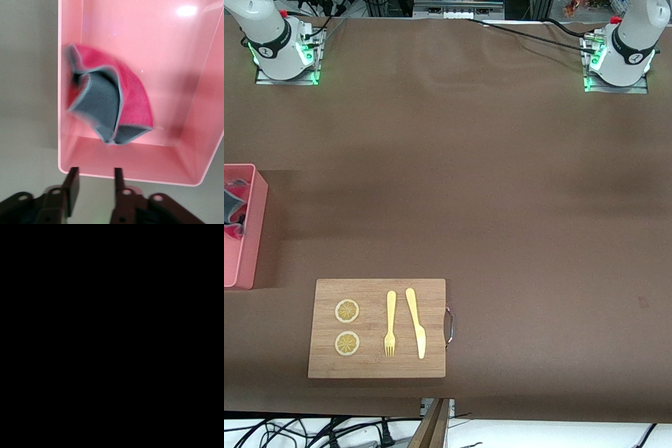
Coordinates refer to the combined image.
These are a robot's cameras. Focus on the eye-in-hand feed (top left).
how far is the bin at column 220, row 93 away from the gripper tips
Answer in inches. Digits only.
8.5
